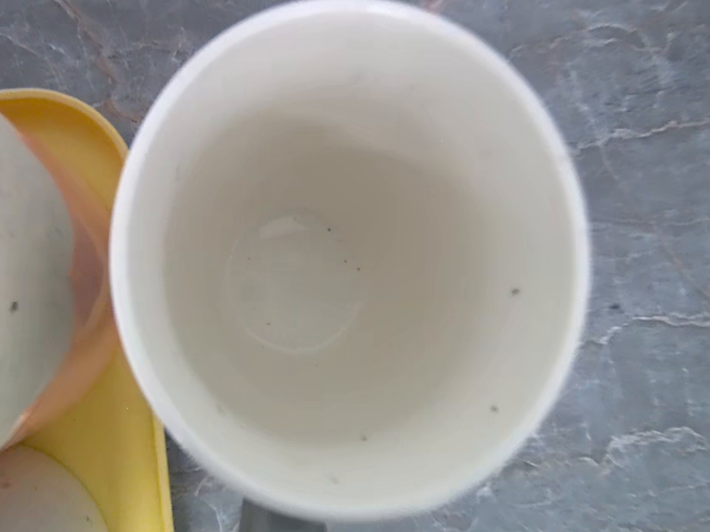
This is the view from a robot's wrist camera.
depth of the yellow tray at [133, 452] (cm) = 16.8
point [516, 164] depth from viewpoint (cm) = 10.0
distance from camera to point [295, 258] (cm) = 18.5
